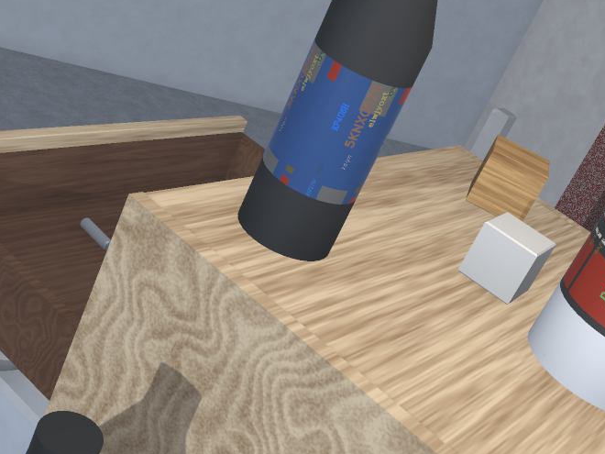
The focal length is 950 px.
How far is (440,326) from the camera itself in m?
0.548

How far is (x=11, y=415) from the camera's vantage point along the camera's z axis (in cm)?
64.9

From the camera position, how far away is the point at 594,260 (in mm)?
536

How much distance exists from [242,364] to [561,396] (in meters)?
0.184

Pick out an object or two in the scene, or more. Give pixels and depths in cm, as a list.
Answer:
- cube (506, 257): 60.5 cm

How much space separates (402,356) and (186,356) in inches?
4.67

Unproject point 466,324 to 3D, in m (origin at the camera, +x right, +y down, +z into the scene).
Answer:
(0.098, 0.058, 0.564)

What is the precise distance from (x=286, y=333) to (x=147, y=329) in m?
0.098

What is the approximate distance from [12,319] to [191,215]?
174 millimetres

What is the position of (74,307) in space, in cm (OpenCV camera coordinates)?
(-17.0, 6.0, 71.5)

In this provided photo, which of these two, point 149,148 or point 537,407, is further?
point 149,148

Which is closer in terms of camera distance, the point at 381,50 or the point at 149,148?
the point at 381,50

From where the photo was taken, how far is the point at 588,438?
1.663 feet

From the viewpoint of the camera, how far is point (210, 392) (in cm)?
51.5

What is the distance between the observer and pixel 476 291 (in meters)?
0.610

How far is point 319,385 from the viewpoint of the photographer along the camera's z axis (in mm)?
472

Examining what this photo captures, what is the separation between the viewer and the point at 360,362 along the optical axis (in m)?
0.479
